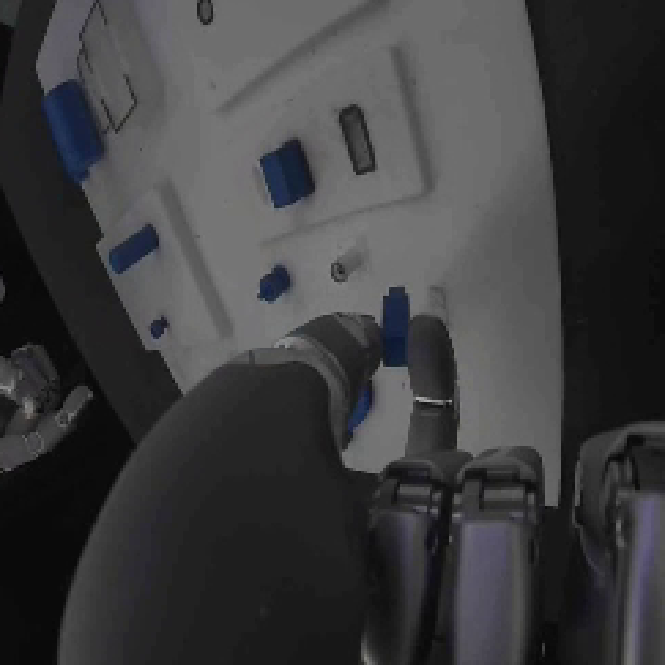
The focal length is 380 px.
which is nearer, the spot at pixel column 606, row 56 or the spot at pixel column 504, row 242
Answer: spot at pixel column 606, row 56
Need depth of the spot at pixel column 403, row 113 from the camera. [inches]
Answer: 5.7
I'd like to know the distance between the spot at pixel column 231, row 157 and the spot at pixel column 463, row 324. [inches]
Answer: 5.7
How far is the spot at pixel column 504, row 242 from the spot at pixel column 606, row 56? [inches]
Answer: 3.0
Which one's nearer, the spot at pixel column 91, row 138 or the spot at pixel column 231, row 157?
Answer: spot at pixel column 231, row 157
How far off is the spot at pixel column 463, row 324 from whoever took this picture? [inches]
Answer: 7.1
